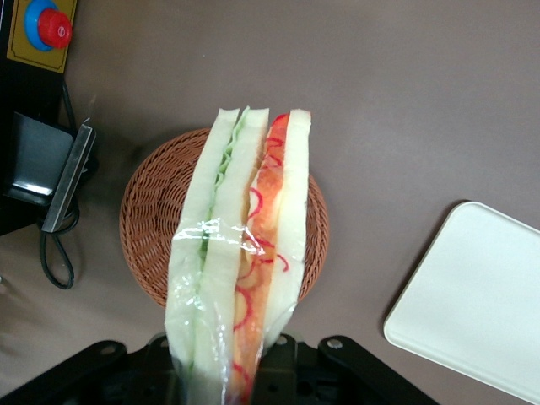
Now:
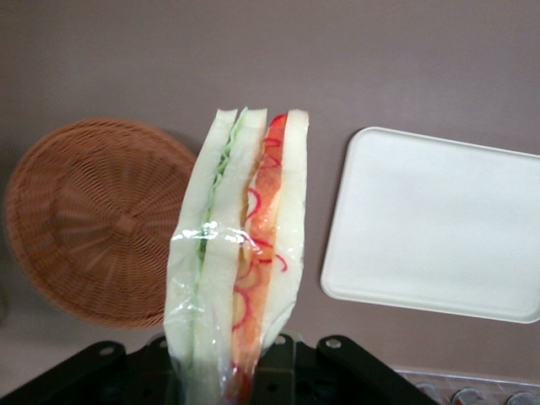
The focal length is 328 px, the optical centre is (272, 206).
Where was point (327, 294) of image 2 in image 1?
[385, 339]
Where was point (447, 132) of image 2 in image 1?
[539, 224]
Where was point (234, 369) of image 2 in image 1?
moved
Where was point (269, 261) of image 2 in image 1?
moved
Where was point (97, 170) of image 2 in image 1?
hidden
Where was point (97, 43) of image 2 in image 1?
[251, 58]
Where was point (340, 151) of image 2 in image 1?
[438, 215]
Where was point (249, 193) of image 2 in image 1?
moved
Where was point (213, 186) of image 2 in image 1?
moved
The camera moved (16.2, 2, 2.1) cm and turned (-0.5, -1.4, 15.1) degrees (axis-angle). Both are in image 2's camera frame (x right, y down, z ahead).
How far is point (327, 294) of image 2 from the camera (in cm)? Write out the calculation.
In image 1: (385, 339)
Lens distortion: small
Without the rotation = (385, 339) rotated by (0.5, 1.4, -15.1) degrees = (424, 302)
Disparity in x = 424 - 327 = 97 px
Pixels from centre = 424 - 272 = 152 px
Depth = (focal length * move right - pixels from centre * move ahead) / disparity = (328 * 16.2 - 152 * 2.1) / 97 = (5313.6 - 319.2) / 97 = 4994.4 / 97 = 51.5 cm
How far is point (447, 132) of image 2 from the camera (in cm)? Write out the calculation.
In image 1: (539, 224)
Lens distortion: small
Without the rotation = (539, 224) rotated by (0.5, 1.4, -15.1) degrees = (548, 149)
Disparity in x = 548 - 447 = 101 px
Pixels from centre = 548 - 272 = 276 px
Depth = (focal length * move right - pixels from centre * move ahead) / disparity = (328 * 16.2 - 276 * 2.1) / 101 = (5313.6 - 579.6) / 101 = 4734 / 101 = 46.9 cm
